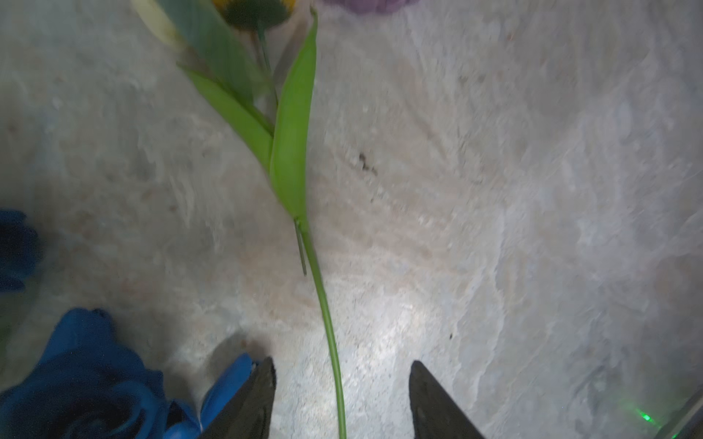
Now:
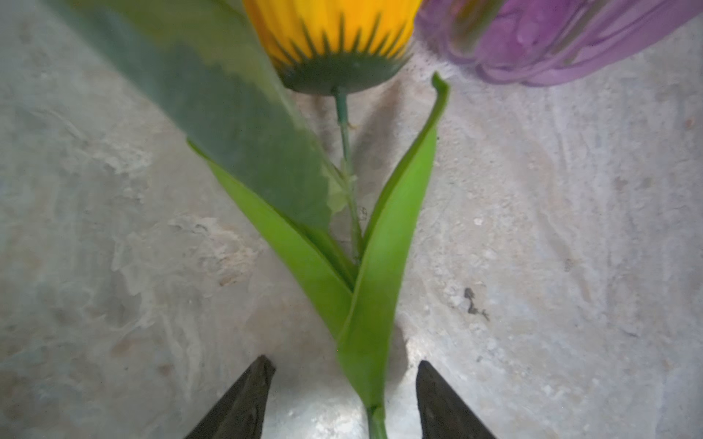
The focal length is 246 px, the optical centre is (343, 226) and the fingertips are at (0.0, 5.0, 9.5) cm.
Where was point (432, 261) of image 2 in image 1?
[336, 136]
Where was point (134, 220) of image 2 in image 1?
[149, 117]
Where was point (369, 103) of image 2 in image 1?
[287, 37]
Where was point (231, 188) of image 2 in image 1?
[202, 87]
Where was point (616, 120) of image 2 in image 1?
[456, 37]
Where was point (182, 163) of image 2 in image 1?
[175, 80]
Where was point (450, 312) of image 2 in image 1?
[351, 170]
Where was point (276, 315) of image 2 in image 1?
[238, 173]
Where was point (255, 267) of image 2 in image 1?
[223, 143]
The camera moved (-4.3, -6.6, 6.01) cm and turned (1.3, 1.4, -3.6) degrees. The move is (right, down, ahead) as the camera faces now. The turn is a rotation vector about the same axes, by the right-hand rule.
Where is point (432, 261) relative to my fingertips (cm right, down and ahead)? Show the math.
Same point in image 1: (336, 136)
Lens distortion: small, but non-square pixels can throw off triangulation
Depth by eye ≈ 10.4 cm
Right of the camera = (x - centre x) · depth / focal length = (432 - 343) · 10.4 / 246 = 3.8 cm
Down from the camera = (y - centre y) · depth / focal length = (261 - 226) · 10.4 / 246 = 1.5 cm
Offset = (right, down, depth) - fingertips = (3.8, 1.5, 10.4) - (0.0, 5.0, 9.5) = (3.8, -3.5, 0.9) cm
Between the fingers? no
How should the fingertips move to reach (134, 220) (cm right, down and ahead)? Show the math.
Same point in image 1: (149, 117)
Lens distortion: small, but non-square pixels can throw off triangulation
Depth by eye ≈ 9.2 cm
Right of the camera = (x - centre x) · depth / focal length = (134 - 343) · 9.2 / 246 = -7.8 cm
Down from the camera = (y - centre y) · depth / focal length = (220 - 226) · 9.2 / 246 = -0.2 cm
Offset = (right, down, depth) - fingertips = (-7.8, -0.2, 9.2) - (0.0, 5.0, 9.5) = (-7.8, -5.2, -0.3) cm
Between the fingers? no
